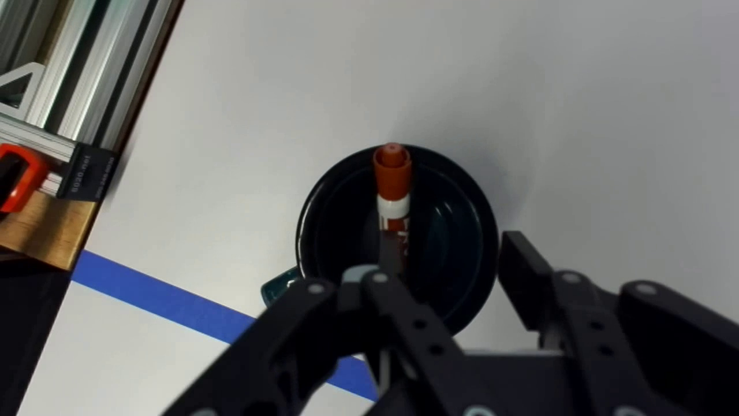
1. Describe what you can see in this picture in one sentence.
Black gripper fingers are over a dark teal mug holding an orange and white marker, on a white surface with a blue stripe and metal framing at the left.
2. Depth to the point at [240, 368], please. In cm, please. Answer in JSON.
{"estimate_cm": 8.8}
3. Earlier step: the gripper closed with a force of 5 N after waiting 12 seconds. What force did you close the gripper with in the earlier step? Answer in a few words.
5 N
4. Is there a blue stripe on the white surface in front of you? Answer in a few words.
Yes, there is.
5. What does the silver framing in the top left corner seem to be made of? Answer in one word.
Metal
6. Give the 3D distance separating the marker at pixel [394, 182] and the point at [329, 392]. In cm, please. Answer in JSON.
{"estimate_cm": 19.4}
